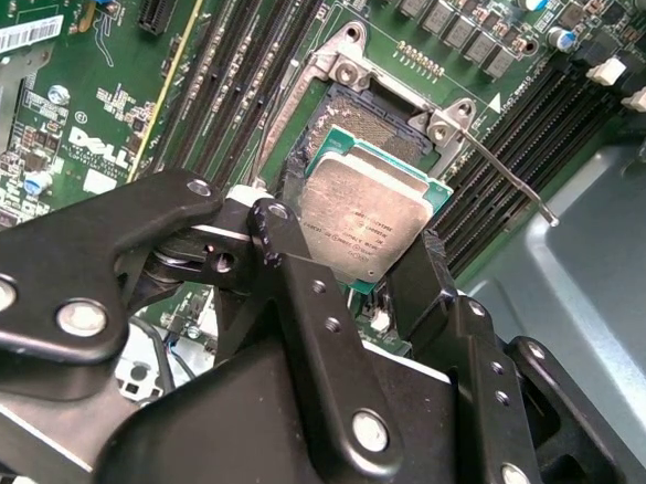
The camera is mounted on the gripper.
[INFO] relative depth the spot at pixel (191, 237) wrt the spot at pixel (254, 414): 4.0 cm
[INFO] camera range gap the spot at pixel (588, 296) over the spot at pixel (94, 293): 10.6 cm
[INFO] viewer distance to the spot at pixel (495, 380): 9.0 cm
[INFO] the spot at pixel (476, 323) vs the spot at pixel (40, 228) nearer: the spot at pixel (40, 228)
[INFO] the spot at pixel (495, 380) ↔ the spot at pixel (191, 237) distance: 7.4 cm
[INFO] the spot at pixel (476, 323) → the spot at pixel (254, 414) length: 7.2 cm
